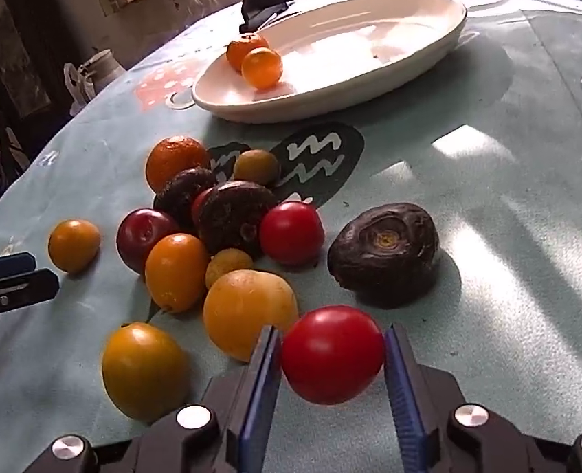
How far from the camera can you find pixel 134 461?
0.07 metres

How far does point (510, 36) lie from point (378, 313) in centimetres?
28.2

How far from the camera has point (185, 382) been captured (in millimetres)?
161

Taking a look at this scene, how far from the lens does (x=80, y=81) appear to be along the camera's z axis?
1.17 m

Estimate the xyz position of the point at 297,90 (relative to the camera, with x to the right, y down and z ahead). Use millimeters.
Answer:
(4, -123, 342)

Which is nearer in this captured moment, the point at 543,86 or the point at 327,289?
the point at 327,289

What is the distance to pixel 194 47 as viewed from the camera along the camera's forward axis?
630 mm

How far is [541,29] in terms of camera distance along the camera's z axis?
28.0 cm

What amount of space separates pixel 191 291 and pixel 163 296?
0.01 metres

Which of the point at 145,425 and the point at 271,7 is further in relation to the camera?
the point at 271,7

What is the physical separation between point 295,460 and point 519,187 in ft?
0.51

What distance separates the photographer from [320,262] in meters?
0.20

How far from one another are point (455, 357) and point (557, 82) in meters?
0.20

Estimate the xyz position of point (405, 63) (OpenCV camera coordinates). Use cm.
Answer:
(7.2, -11.3, 25.1)

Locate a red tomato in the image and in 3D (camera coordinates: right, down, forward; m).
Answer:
(332, 353), at (0.011, 0.031, 0.108)

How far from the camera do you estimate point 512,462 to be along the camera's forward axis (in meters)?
0.06

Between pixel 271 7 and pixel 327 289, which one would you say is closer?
pixel 327 289

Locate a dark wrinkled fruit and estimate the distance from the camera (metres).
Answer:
(383,253), 0.164 metres

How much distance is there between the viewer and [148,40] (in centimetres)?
140.7
